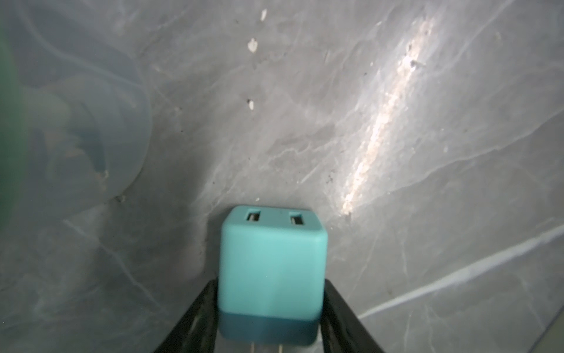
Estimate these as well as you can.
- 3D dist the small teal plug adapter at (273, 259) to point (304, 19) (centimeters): 9
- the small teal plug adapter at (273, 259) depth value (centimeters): 7
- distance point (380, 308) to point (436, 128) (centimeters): 8
